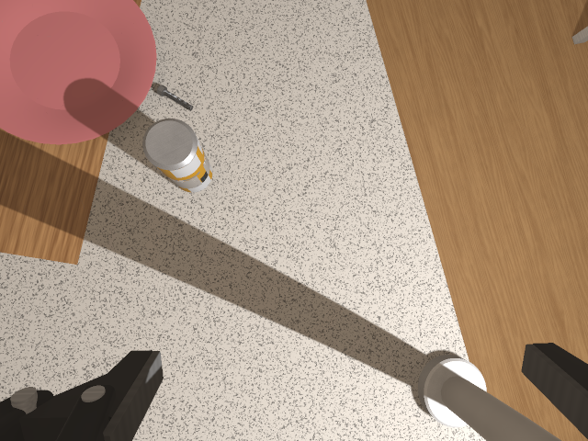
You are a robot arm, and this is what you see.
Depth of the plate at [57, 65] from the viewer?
Looks like 46.4cm.

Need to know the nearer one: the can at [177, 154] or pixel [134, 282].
The can at [177, 154].

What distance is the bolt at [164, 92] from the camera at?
Around 47.2cm.

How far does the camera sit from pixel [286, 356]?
Around 46.5cm.

